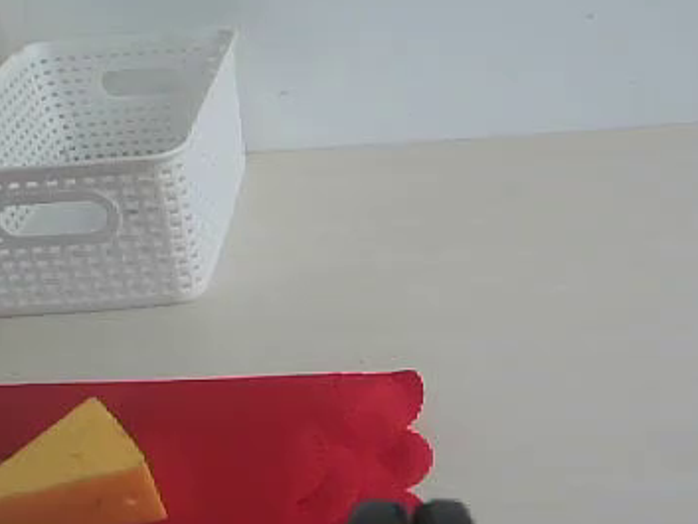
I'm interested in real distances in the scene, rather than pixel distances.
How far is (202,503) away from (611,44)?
0.417 metres

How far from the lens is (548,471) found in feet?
1.265

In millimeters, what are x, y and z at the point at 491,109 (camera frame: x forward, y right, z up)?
(671, 98, 105)

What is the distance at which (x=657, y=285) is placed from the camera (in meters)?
0.494

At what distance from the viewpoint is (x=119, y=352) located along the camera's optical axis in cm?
49.3

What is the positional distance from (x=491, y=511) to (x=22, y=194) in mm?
284

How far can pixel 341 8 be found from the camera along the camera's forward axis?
64.6 centimetres

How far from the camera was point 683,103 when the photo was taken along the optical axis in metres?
0.656

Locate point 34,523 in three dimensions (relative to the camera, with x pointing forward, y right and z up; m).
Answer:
(0.370, -0.117, -0.098)

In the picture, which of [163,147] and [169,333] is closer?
[169,333]

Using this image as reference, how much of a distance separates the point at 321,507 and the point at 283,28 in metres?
0.379

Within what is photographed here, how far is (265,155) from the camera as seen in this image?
69.3 centimetres

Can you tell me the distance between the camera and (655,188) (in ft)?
1.924

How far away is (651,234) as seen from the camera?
0.541 meters

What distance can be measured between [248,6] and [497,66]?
0.169m

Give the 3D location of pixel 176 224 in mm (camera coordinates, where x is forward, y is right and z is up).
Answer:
(509, -88, 19)

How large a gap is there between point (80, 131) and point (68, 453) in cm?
32.9

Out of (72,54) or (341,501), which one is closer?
(341,501)

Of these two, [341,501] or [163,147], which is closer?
[341,501]

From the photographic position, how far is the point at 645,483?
14.72 inches

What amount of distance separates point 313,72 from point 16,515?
390 mm

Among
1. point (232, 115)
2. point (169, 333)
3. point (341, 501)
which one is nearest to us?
point (341, 501)

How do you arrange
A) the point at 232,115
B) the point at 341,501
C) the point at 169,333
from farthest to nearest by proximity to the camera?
the point at 232,115
the point at 169,333
the point at 341,501
